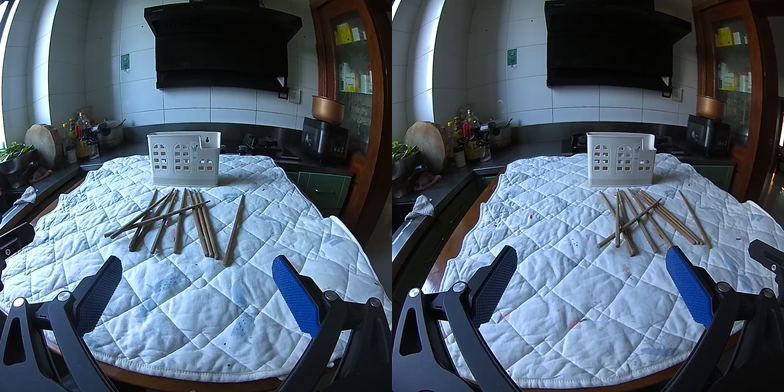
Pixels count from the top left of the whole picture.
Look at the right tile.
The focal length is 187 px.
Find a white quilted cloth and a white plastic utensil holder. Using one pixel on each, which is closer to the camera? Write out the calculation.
White quilted cloth: at (559, 271), depth ≈ 26.2 cm
White plastic utensil holder: at (621, 158), depth ≈ 48.8 cm
Comparison: 26.2 < 48.8
Closer: white quilted cloth
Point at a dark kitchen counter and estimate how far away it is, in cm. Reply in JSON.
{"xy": [529, 151], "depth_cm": 99.6}
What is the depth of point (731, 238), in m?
0.306
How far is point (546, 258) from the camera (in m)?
0.286
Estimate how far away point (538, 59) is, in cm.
99.1
